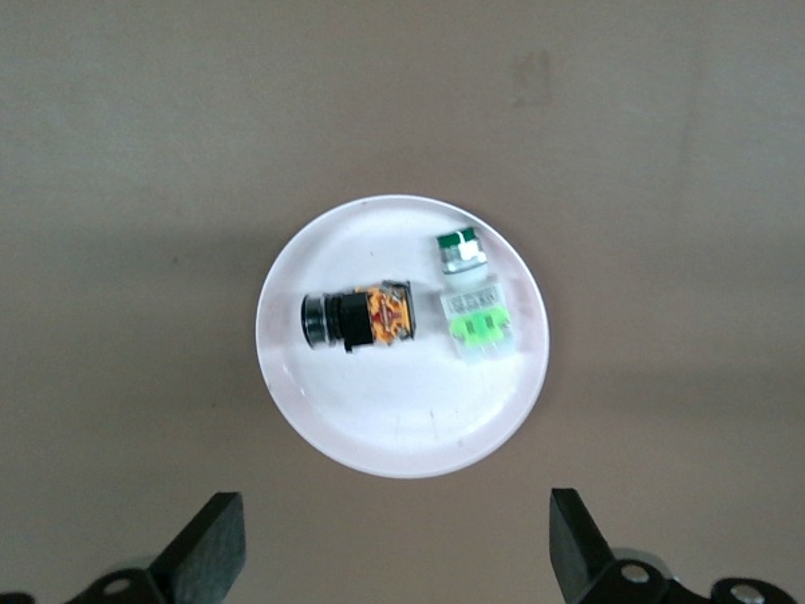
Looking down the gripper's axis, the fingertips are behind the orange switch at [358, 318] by 15 centimeters.
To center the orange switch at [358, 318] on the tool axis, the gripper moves 3 centimeters left and 4 centimeters up.
